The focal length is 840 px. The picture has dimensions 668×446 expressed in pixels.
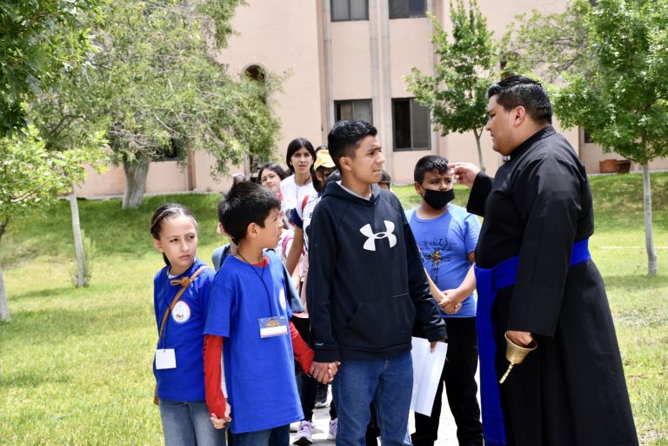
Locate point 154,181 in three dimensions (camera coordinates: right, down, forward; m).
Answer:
(-7.22, -1.66, 33.75)

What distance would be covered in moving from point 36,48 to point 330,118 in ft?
94.3

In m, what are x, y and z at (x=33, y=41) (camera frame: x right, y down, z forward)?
(-1.90, -1.15, 5.30)

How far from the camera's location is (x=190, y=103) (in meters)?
17.7

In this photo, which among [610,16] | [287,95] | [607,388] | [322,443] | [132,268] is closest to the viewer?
[607,388]

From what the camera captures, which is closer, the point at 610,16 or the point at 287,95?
the point at 610,16

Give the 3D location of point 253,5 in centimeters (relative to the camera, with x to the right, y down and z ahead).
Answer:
(-303, -817, 3158)

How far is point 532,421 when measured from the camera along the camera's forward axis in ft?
12.9

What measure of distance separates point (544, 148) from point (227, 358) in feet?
6.17

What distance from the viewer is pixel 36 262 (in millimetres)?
24703

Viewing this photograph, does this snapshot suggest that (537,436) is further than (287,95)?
No

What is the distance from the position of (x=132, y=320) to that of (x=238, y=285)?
32.8ft

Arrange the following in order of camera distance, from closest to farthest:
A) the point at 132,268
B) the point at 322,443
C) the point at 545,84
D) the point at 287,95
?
the point at 322,443, the point at 545,84, the point at 132,268, the point at 287,95

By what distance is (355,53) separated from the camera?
108 feet

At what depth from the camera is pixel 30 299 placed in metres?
18.6

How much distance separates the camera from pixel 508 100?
161 inches

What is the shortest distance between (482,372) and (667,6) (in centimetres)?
1195

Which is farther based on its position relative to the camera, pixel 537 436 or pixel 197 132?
pixel 197 132

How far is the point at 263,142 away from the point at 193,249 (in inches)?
947

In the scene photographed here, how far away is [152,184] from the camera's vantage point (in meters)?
33.8

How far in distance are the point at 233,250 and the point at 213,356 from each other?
1070 millimetres

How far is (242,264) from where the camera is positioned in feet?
14.2

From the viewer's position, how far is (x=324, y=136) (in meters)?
33.3
